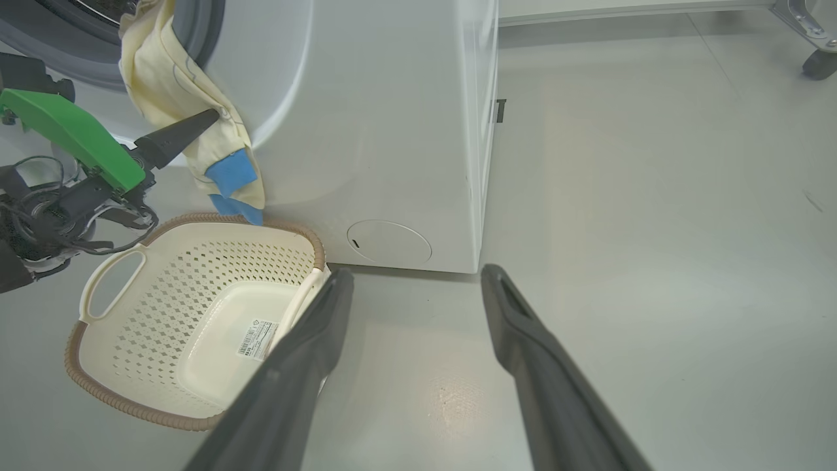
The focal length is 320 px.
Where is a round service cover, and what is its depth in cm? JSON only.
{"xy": [390, 243], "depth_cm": 39.7}
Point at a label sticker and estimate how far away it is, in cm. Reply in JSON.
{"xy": [257, 338], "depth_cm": 45.5}
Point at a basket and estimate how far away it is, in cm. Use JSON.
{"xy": [118, 398], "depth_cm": 29.2}
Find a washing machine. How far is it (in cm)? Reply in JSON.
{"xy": [380, 131], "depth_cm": 25.7}
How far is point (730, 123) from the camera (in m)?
0.529
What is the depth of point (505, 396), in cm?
36.0
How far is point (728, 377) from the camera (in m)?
0.328
